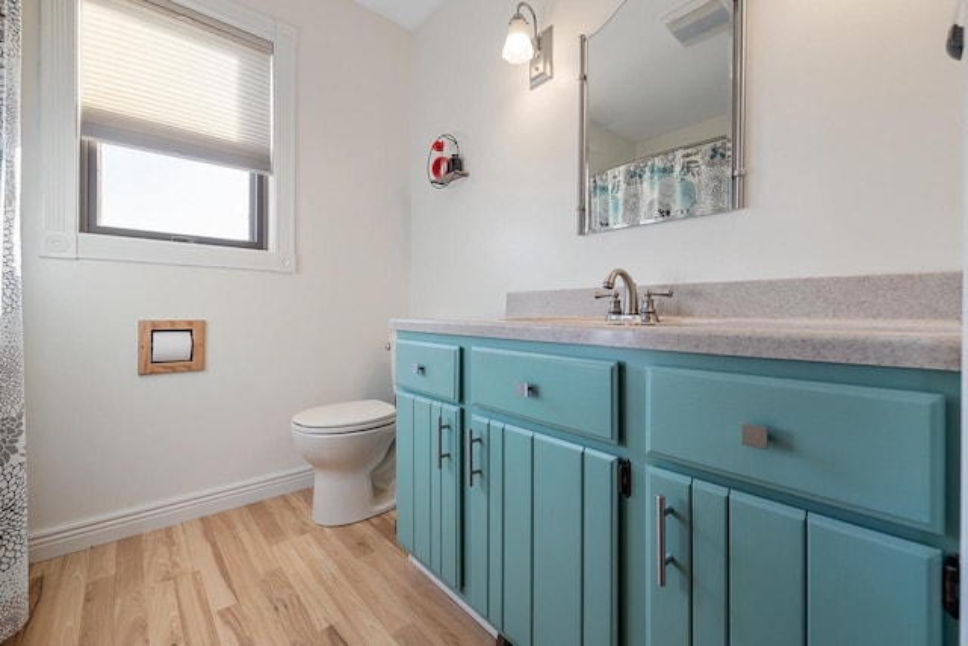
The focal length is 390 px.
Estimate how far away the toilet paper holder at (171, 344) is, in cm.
164.8
